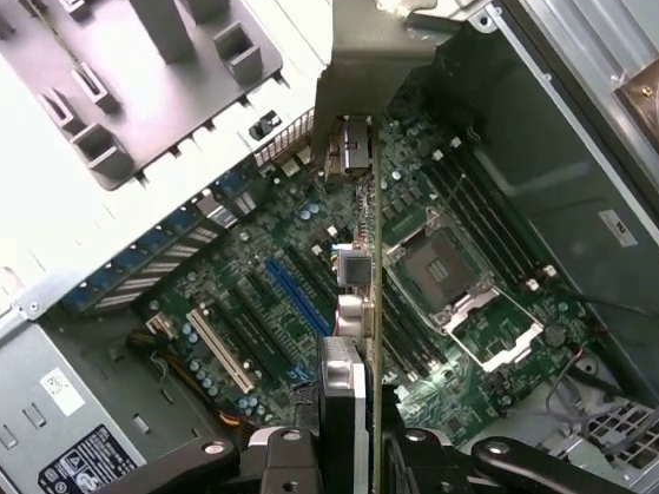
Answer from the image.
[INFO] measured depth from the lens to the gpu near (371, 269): 13.5 centimeters
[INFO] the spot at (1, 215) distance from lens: 41.7 centimeters
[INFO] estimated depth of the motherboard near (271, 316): 41.1 centimeters
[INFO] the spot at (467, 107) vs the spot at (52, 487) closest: The spot at (52, 487)
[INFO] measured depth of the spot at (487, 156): 42.2 centimeters
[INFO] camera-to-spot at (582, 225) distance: 36.0 centimeters
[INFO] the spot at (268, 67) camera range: 43.8 centimeters
